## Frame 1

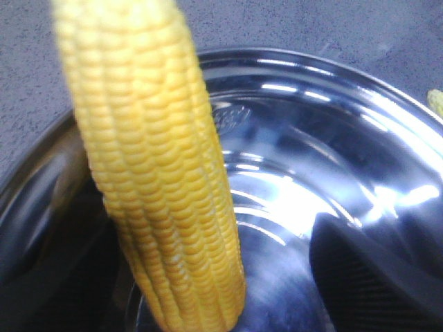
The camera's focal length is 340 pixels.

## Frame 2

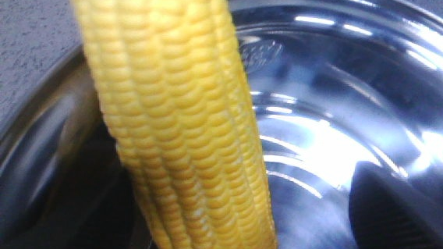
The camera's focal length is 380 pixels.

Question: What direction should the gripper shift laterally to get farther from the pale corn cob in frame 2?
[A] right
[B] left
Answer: [A] right

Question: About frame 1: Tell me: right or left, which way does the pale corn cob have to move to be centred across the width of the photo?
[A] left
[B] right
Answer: [B] right

